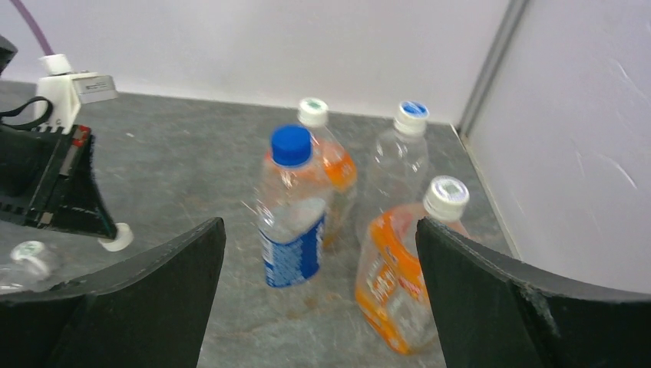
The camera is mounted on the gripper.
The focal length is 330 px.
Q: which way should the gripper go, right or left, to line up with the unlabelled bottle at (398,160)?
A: right
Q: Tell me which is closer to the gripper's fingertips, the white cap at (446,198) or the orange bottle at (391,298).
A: the white cap
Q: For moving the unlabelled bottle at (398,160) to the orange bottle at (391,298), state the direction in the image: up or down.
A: down
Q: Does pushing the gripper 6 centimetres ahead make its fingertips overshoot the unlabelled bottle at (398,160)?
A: no
